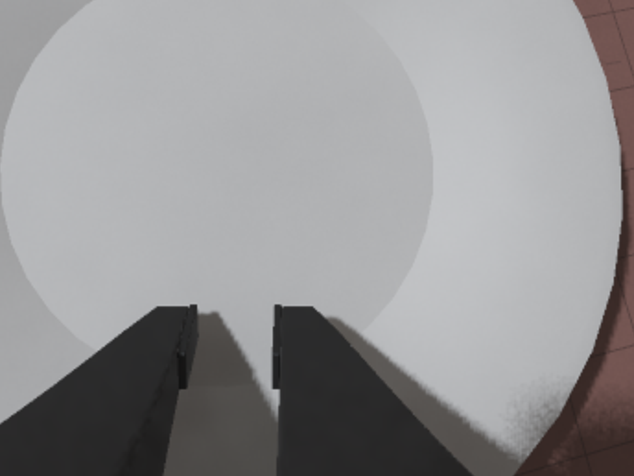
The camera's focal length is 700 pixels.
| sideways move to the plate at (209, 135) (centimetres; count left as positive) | 0.6 |
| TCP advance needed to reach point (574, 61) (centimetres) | 2.5 |
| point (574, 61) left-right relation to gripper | right |
